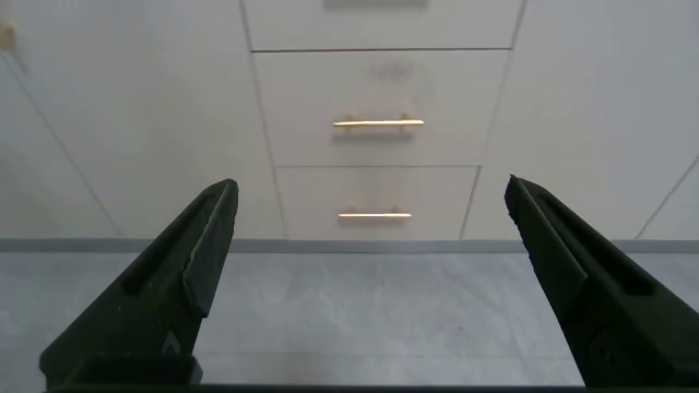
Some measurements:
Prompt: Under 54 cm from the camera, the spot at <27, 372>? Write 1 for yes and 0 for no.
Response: 0

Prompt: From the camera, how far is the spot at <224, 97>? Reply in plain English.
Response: Its depth is about 61.1 cm.

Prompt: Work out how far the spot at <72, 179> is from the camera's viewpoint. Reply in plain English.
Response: Close to 75.5 cm.

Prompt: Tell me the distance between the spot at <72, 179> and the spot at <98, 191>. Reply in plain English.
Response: About 5.3 cm apart.

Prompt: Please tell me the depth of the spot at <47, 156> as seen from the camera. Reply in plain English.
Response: It's roughly 71.2 cm from the lens.

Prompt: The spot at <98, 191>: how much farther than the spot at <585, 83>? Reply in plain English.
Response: The spot at <98, 191> sits 19.0 cm further back.

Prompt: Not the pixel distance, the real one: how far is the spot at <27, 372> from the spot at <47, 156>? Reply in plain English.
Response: I'd say 43.1 cm.

